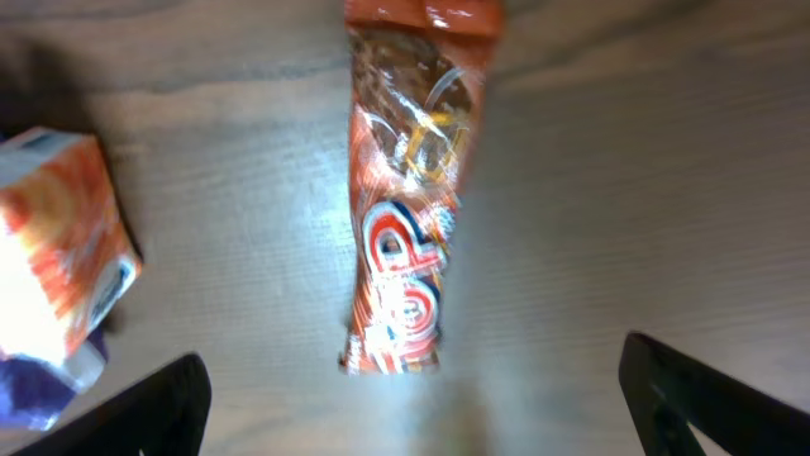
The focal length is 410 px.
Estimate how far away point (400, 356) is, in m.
0.19
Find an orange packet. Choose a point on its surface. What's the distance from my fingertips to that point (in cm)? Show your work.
Where the fingertips would meet: pixel (400, 377), depth ~ 9.5 cm
Orange packet: pixel (68, 257), depth ~ 14.4 cm
Forward = object depth - fingertip depth = 14.4 - 9.5 = 4.9 cm
Right of the fingertips ~ -11.8 cm
Down from the fingertips ~ -2.4 cm
Total distance = sqrt(forward**2 + right**2 + down**2) = sqrt(4.9**2 + (-11.8)**2 + (-2.4)**2) = 13.0 cm
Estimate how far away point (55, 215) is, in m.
0.14
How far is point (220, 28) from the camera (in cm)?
13.6
